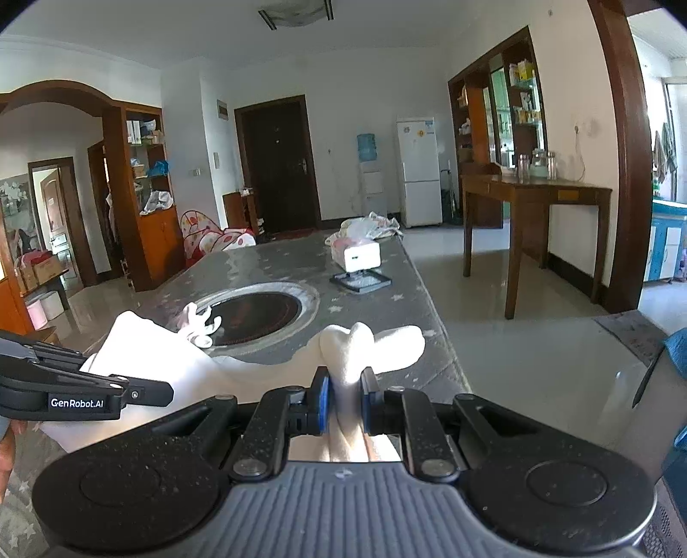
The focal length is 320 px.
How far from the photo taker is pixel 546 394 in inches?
43.11

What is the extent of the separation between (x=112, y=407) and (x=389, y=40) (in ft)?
15.369

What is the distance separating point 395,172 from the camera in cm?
407.3

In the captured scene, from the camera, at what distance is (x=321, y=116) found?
3.880 meters

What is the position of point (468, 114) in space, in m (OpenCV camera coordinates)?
(1.586, -2.297, 3.316)

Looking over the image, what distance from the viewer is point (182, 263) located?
359.2 cm

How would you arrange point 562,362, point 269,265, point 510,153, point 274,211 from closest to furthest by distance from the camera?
point 269,265, point 562,362, point 510,153, point 274,211

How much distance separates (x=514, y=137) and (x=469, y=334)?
2.078 metres

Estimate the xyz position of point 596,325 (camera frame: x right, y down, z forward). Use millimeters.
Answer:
(1493, 168, 1429)

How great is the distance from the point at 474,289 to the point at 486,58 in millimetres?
2518

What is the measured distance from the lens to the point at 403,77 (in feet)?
11.736

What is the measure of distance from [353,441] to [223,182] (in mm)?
4140

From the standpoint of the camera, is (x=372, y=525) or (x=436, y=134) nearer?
(x=372, y=525)

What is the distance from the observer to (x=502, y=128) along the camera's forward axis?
3.185 metres

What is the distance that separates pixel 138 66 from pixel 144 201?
5.710 ft

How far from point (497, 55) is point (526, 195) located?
2.057 metres

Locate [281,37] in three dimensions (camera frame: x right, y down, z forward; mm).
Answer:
(-754, -3163, 2880)

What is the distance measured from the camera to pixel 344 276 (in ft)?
2.235

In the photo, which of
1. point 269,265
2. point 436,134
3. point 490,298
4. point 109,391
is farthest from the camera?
point 436,134

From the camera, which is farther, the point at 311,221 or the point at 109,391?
the point at 311,221

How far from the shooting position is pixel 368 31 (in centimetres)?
293.9

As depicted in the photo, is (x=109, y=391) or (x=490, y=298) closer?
(x=109, y=391)

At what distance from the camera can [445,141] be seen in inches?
153.01
